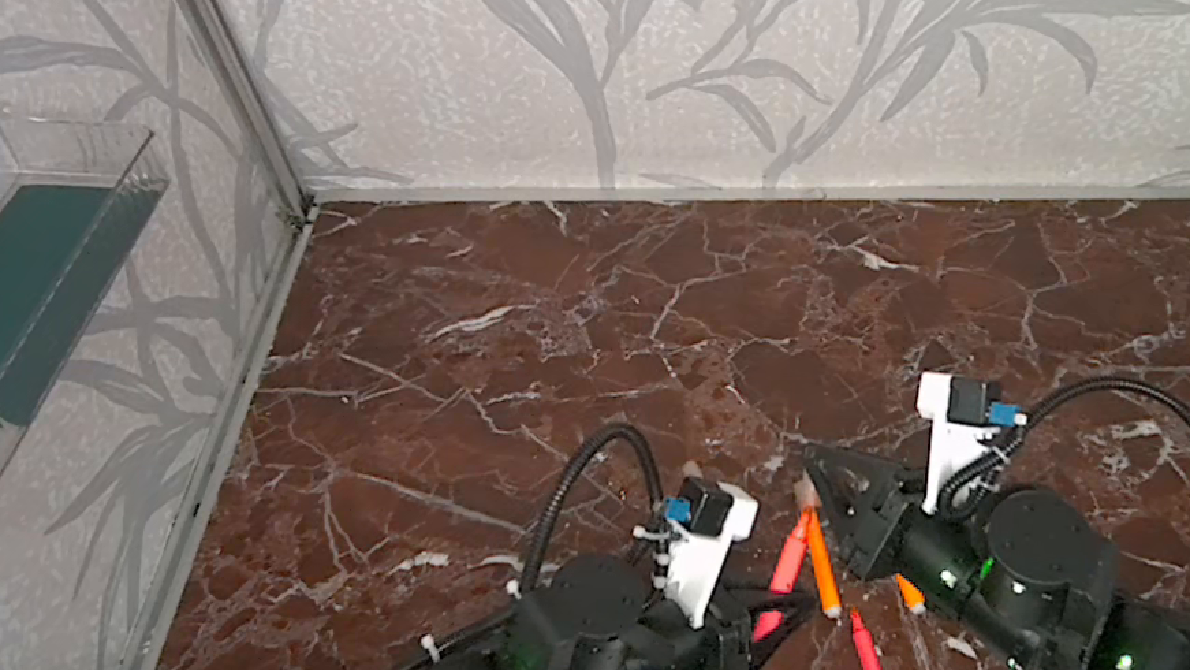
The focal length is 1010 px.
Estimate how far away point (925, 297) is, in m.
1.15
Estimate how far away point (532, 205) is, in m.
1.24
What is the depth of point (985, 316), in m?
1.13
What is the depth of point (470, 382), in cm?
106.9
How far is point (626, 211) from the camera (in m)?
1.23
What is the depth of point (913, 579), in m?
0.65
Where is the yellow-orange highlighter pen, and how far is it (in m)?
(828, 591), 0.907 m
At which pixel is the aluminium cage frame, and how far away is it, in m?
(287, 178), 1.226 m
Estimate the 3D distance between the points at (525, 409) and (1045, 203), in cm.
67.7
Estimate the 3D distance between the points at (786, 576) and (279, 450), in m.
0.58
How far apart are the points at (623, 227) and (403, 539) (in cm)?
44.4
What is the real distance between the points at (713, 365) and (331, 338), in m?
0.42
